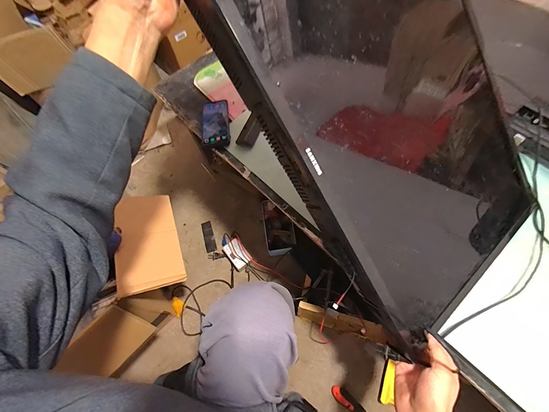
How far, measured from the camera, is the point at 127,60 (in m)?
0.27

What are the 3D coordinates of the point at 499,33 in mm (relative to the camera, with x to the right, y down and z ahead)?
(590, -454, 647)

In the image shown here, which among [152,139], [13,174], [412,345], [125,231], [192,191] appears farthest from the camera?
[152,139]

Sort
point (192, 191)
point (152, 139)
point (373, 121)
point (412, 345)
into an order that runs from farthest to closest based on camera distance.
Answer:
point (152, 139)
point (192, 191)
point (412, 345)
point (373, 121)

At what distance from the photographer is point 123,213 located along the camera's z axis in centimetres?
57.9

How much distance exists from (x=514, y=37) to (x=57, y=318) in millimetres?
1083

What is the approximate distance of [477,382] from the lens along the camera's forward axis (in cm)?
40.6

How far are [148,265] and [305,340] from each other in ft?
1.52

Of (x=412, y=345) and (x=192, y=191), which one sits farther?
(x=192, y=191)

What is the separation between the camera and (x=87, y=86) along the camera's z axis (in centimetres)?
25.6

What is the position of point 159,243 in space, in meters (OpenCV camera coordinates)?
(-0.272, 0.088, 0.581)

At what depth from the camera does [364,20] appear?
0.33 m

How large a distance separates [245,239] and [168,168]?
44.5 centimetres

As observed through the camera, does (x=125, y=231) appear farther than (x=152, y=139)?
No

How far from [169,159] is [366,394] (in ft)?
3.39

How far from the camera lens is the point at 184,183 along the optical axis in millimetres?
962

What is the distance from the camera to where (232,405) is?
30.2 centimetres

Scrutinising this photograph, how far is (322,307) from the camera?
613 millimetres

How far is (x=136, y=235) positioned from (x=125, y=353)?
241 mm

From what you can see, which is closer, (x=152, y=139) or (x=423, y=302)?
(x=423, y=302)

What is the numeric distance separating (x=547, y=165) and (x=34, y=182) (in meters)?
0.86

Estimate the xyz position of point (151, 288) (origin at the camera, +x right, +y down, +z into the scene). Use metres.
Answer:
(-0.258, 0.173, 0.518)

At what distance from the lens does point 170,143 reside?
1063 mm
